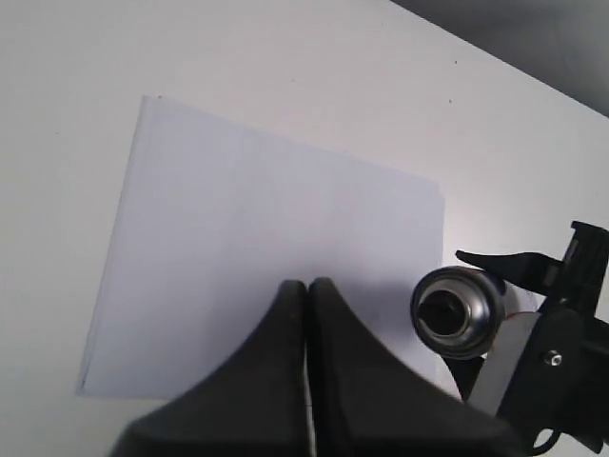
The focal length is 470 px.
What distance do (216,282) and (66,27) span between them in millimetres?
209

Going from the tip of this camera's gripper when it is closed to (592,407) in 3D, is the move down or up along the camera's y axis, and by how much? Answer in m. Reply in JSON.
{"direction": "down", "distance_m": 0.065}

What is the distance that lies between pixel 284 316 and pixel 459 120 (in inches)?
18.19

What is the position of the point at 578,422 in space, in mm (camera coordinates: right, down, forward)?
(133, 104, 229)

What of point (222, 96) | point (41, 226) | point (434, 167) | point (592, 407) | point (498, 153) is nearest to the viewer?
point (592, 407)

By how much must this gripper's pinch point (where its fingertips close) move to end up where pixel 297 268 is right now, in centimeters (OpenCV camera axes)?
(-0.7, 1.8, 27.0)

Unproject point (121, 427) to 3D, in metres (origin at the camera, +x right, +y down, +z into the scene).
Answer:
(-0.119, 0.143, 0.310)

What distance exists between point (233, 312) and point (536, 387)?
0.211 m

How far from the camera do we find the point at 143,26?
1.171 ft

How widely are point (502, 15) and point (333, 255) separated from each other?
446 mm

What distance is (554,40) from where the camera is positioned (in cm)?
65.6

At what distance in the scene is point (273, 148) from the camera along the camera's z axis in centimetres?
39.4

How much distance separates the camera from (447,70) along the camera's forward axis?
1.676 feet

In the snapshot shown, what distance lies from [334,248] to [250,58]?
17.7cm

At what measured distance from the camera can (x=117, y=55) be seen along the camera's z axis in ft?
1.129

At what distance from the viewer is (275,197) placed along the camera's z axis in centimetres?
38.9

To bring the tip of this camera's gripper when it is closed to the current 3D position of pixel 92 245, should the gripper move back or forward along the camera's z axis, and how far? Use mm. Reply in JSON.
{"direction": "forward", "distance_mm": 198}

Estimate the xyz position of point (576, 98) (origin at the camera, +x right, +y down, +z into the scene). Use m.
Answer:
(0.432, -0.173, 0.749)

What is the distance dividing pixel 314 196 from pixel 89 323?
19.8 cm

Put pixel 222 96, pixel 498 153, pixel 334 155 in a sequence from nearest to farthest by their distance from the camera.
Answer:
pixel 222 96 → pixel 334 155 → pixel 498 153

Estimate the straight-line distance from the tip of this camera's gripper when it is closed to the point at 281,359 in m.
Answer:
0.043

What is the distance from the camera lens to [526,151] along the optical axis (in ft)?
1.809

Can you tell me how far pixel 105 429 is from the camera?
1.002 ft

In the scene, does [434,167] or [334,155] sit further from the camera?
[434,167]

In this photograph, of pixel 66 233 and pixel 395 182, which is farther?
pixel 395 182

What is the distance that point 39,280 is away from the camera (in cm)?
30.0

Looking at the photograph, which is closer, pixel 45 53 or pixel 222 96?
pixel 45 53
